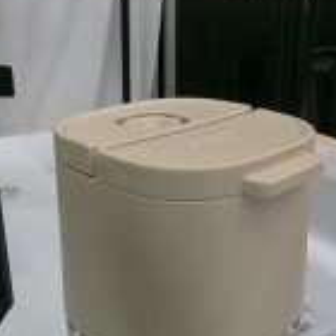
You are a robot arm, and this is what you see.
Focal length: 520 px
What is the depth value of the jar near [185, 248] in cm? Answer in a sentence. The distance between the lens and the jar near [185, 248] is 11.0 centimetres.
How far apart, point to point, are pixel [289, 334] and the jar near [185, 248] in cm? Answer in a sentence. The distance separating pixel [289, 334] and the jar near [185, 248] is roughly 5.1 centimetres.
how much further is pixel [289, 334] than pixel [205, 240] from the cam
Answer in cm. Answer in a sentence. Along the depth axis, pixel [289, 334] lies beyond pixel [205, 240] by 3.0 centimetres.
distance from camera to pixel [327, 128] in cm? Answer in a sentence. The z-distance from the camera to pixel [327, 128] is 204.8 centimetres.
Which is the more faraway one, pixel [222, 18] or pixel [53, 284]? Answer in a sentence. Comparing pixel [53, 284] and pixel [222, 18], the more distant object is pixel [222, 18].
